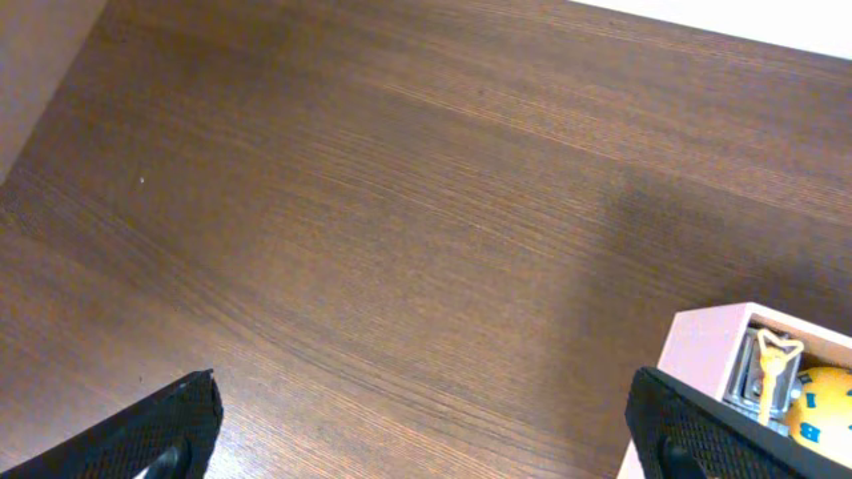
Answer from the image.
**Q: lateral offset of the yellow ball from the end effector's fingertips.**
Right 24.6 centimetres

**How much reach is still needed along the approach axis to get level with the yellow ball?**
Around 12.1 centimetres

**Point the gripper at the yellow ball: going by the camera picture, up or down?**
Down

